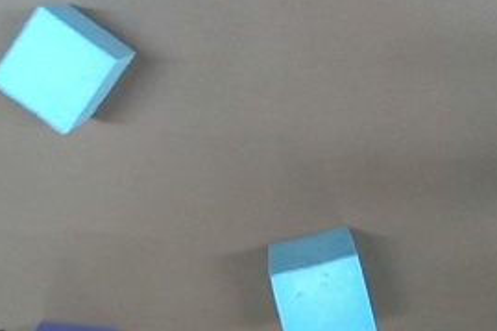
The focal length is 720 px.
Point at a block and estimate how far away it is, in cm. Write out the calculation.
Location: (63, 63)
Endpoints: (30, 110), (92, 22)
Apparent size = sqrt((92 - 30)^2 + (110 - 22)^2) = 108 px
Actual size: about 7.1 cm
Depth = focal length * actual size / apparent size = 720 * 7.1 / 108 = 47.3 cm
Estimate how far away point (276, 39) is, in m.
0.507
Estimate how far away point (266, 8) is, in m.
0.504
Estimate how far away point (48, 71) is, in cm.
45.2
